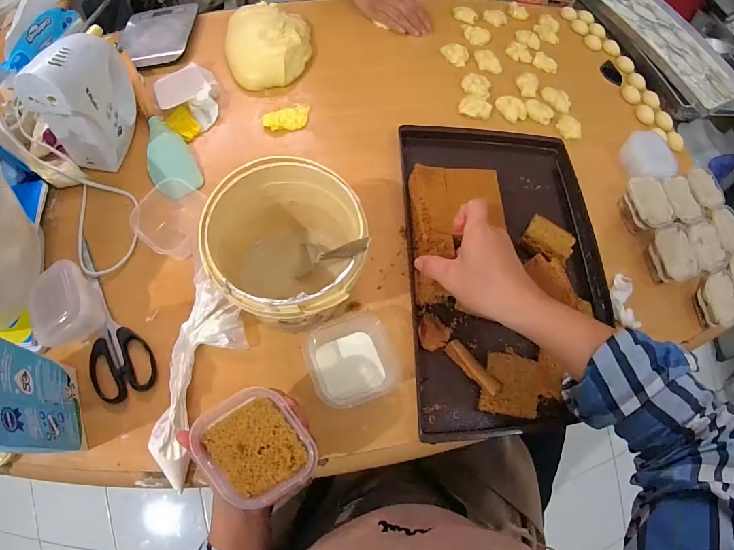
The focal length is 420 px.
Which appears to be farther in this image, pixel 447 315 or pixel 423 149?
pixel 423 149

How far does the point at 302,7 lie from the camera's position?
0.602 m

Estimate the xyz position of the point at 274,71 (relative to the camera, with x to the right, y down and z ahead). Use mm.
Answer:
(-127, -279, 516)

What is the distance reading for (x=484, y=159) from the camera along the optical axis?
0.499 meters

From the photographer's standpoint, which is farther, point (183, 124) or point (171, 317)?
point (183, 124)

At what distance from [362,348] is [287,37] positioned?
0.442m

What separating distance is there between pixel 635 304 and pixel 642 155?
228mm

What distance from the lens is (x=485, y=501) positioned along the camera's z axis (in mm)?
490

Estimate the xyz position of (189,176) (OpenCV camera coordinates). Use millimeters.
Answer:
(-214, -116, 461)

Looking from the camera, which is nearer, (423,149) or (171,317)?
(171,317)

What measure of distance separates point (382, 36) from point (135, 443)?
0.654m

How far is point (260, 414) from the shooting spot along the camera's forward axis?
284 mm

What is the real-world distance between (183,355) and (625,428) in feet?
1.329

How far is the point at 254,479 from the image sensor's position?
0.271 meters

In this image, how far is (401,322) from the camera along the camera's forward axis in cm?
41.5

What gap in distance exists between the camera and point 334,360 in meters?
0.395

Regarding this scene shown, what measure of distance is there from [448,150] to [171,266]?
35.6cm

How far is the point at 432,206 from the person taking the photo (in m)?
0.425

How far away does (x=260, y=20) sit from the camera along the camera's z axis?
53.0cm

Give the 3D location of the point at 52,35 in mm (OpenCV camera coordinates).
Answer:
(-545, -402, 480)

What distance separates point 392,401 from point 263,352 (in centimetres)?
13.3
